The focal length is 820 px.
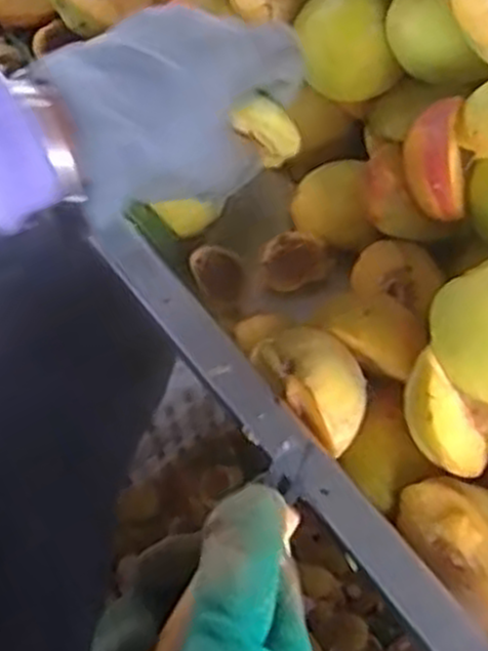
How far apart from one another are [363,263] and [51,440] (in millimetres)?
219

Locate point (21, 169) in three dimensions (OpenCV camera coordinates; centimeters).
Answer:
(-8.7, -6.1, 32.0)

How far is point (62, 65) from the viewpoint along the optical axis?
1.130 feet

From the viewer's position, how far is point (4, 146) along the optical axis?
1.036 feet

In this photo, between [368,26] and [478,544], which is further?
[368,26]

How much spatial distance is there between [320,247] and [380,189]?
5.2 centimetres

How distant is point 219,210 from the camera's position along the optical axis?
46.8 centimetres

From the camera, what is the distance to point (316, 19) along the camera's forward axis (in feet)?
1.39

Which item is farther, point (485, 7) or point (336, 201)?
point (336, 201)

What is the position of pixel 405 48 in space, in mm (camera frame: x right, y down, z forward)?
(81, -139, 398)

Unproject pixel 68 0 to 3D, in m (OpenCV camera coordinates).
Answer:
(-0.108, -0.199, 0.488)

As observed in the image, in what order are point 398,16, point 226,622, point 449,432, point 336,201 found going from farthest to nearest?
point 336,201 > point 398,16 > point 449,432 > point 226,622

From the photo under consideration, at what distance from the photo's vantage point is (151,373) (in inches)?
19.87

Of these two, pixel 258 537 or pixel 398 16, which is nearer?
pixel 258 537

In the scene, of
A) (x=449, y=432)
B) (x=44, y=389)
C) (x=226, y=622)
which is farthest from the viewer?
(x=44, y=389)

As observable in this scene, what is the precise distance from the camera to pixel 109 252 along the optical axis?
0.42m

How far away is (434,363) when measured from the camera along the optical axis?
0.34 m

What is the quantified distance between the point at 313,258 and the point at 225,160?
3.66 inches

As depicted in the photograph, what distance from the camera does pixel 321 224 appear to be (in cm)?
44.5

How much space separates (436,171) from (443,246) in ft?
0.18

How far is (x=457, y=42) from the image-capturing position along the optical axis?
0.39 metres

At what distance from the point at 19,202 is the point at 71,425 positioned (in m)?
0.21

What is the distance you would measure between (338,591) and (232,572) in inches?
16.72
